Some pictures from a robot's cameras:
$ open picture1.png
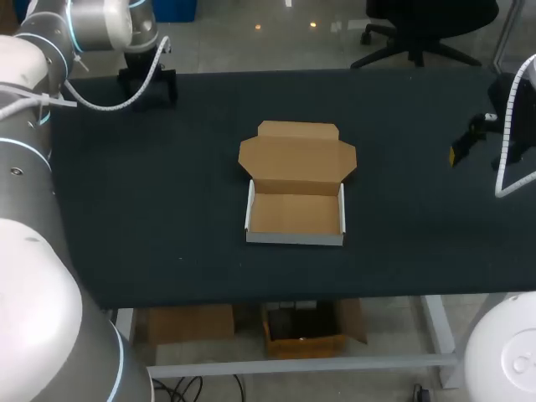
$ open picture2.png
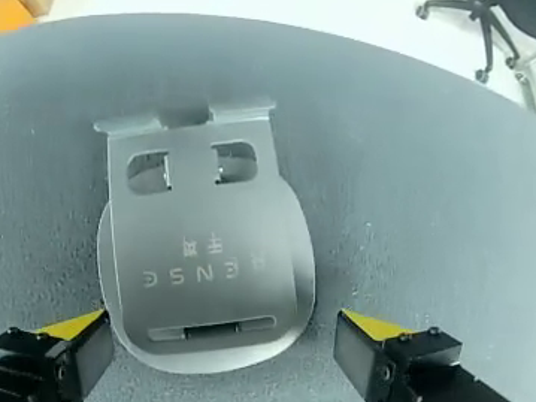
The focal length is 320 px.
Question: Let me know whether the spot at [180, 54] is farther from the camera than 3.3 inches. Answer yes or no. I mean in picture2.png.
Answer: yes

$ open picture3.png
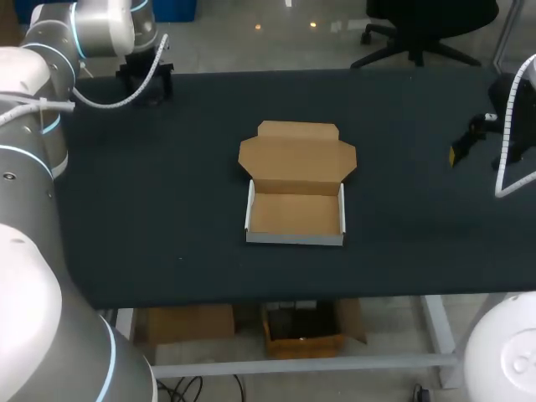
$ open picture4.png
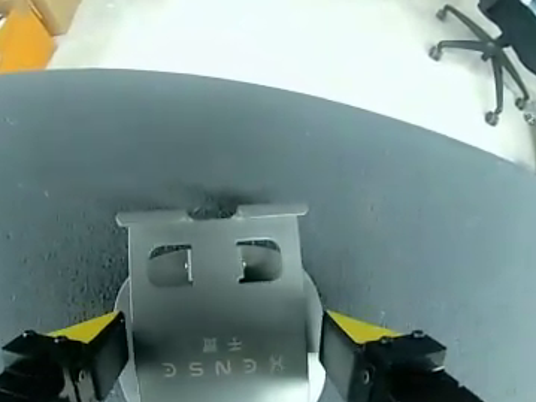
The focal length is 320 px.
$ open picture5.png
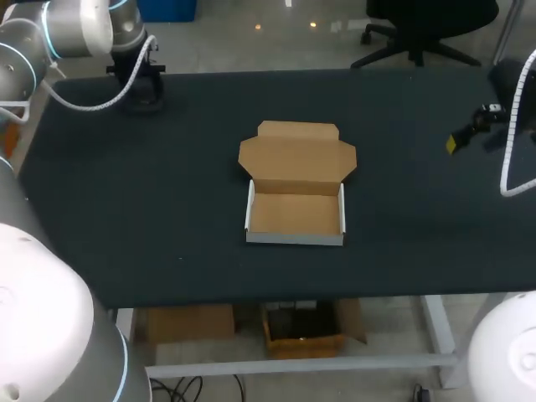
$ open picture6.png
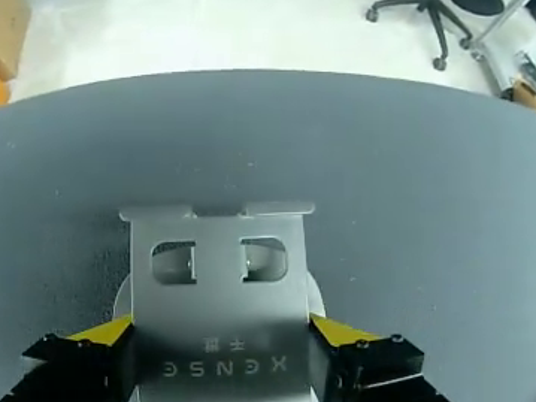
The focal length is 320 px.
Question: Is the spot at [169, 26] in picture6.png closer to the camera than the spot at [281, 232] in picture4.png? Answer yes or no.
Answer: no

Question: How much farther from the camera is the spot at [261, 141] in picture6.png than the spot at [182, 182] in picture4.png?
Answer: 1.7 inches

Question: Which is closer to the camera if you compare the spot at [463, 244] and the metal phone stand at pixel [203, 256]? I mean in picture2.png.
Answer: the metal phone stand at pixel [203, 256]

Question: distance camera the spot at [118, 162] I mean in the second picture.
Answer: about 3.9 inches

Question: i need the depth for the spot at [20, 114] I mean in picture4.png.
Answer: about 4.9 inches

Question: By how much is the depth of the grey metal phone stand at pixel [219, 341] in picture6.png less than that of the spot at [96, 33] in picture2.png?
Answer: 1.3 inches

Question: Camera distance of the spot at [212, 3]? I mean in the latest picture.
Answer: about 44.8 inches

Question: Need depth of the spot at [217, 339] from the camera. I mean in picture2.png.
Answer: about 3.8 inches

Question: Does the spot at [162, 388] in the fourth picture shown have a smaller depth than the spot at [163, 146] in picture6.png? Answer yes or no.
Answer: yes

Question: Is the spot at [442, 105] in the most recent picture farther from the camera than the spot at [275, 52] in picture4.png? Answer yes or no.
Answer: no

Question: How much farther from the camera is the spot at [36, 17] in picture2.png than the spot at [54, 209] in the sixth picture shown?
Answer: 27.6 inches

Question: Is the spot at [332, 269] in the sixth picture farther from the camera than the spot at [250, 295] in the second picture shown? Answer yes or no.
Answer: yes

